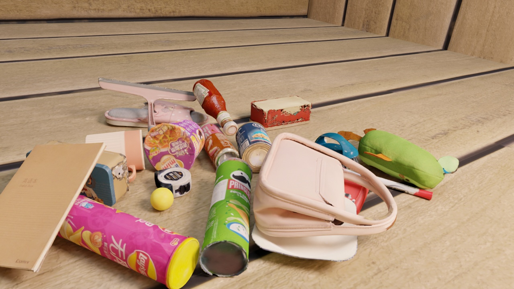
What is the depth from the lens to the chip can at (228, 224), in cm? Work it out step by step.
Edges: (229, 157), (223, 276)
Physical span across the view ≈ 19.8 cm
Span in the image = √((229 - 223)² + (276 - 157)²) = 119 px
Focal length ≈ 370 px
Depth = focal length · physical span / span in the image = 370 · 19.8 / 119 = 61.6 cm
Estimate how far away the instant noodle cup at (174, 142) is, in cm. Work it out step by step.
Edges: (144, 145), (204, 145)
Physical span across the view ≈ 12.8 cm
Span in the image = 204 - 144 = 60 px
Depth = focal length · physical span / span in the image = 370 · 12.8 / 60 = 78.9 cm
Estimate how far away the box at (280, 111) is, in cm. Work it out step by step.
Edges: (250, 117), (310, 109)
Physical span across the view ≈ 17.4 cm
Span in the image = √((310 - 250)² + (117 - 109)²) = 61 px
Depth = focal length · physical span / span in the image = 370 · 17.4 / 61 = 105.5 cm
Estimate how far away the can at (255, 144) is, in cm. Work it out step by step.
Edges: (254, 121), (254, 172)
Physical span across the view ≈ 11.4 cm
Span in the image = 172 - 121 = 51 px
Depth = focal length · physical span / span in the image = 370 · 11.4 / 51 = 82.7 cm
